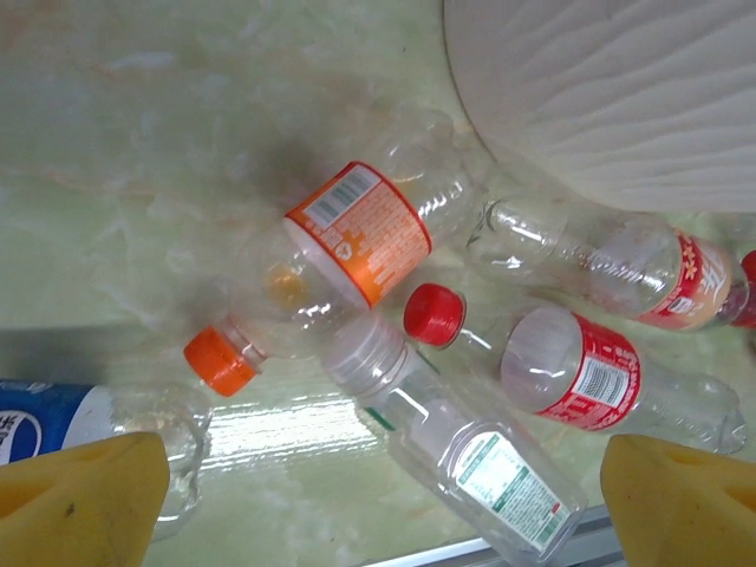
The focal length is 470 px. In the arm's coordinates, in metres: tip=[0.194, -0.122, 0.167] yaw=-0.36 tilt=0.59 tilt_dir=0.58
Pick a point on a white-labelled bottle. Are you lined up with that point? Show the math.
White-labelled bottle: pixel (455, 437)
Going straight down, the gripper lands at: (287, 340)
Gap right in the picture ≈ 0.083 m
Gap up in the picture ≈ -0.052 m
Picture right, in the arm's axes = (cos(yaw), sin(yaw)) = (cos(-0.36), sin(-0.36)) = (0.936, -0.352)
Picture up, in the arm's axes = (-sin(yaw), cos(yaw)) = (0.352, 0.936)
Move = gap right · picture right + gap up · picture up = 0.083 · (0.936, -0.352) + (-0.052) · (0.352, 0.936) = (0.059, -0.078) m
Goal = tip + move = (0.194, -0.122) + (0.059, -0.078) = (0.253, -0.200) m
Length of the move = √(0.059² + (-0.078)²) = 0.098 m
Lined up (within 0.02 m)? 0.098 ≥ 0.02, so no
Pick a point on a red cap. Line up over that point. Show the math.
Red cap: pixel (434, 312)
Going straight down, the gripper lands at: (287, 340)
Gap right in the picture ≈ 0.072 m
Gap up in the picture ≈ 0.010 m
Picture right, in the arm's axes = (cos(yaw), sin(yaw)) = (cos(-0.36), sin(-0.36)) = (0.936, -0.352)
Picture up, in the arm's axes = (-sin(yaw), cos(yaw)) = (0.352, 0.936)
Move = gap right · picture right + gap up · picture up = 0.072 · (0.936, -0.352) + 0.010 · (0.352, 0.936) = (0.071, -0.016) m
Goal = tip + move = (0.194, -0.122) + (0.071, -0.016) = (0.265, -0.138) m
Length of the move = √(0.071² + (-0.016)²) = 0.073 m
Lined up to begin with (within 0.02 m)? 0.073 ≥ 0.02, so no
